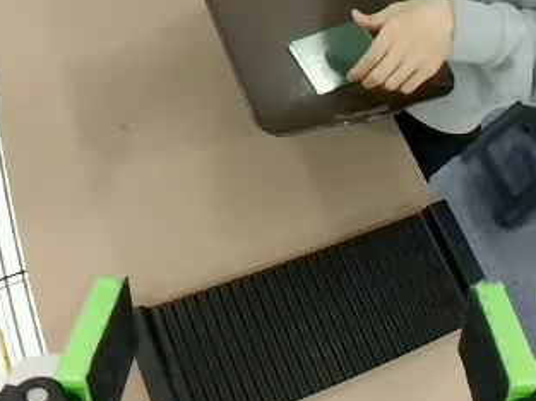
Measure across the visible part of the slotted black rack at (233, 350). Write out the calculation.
Actual size ≈ 17.6 cm
Edges: (290, 260), (333, 385)
Size in pixels = √((333 − 290)² + (385 − 260)²) = 132 px
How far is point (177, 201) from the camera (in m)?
0.85
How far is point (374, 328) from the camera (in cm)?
77.9
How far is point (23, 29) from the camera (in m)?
0.94
